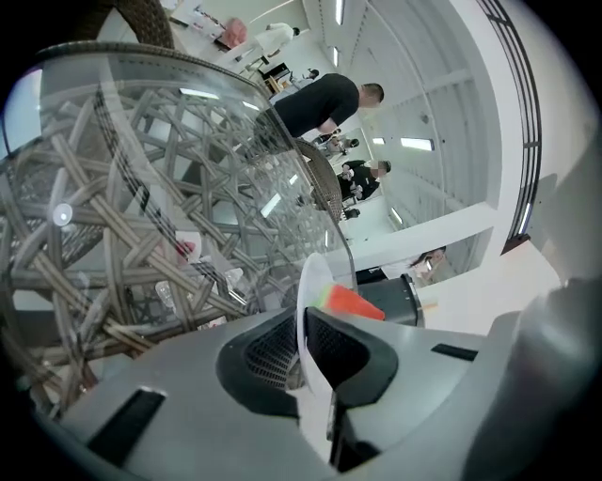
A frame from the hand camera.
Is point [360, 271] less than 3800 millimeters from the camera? Yes
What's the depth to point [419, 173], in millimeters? 2565 millimeters
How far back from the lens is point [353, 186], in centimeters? 181.7 centimeters
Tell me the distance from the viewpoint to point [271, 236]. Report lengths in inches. 6.0 inches
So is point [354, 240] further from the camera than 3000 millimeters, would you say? Yes
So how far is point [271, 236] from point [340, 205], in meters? 0.769 meters
